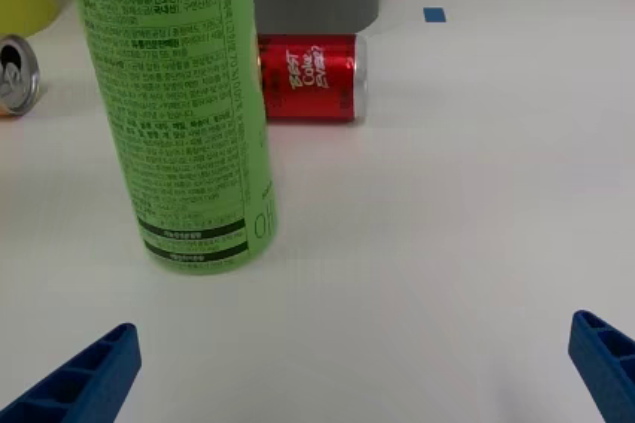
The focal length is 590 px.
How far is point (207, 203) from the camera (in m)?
0.24
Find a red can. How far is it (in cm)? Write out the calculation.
Pixel: (312, 78)
Edge pixels: (313, 36), (313, 121)
Apparent size = 121 - 36 = 85 px
Real size ~ 5.2 cm
Depth = focal length * real size / apparent size = 590 * 5.2 / 85 = 36.1 cm
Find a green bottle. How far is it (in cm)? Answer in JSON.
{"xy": [167, 8], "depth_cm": 19.1}
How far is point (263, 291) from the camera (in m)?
0.26
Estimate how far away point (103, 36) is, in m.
0.20
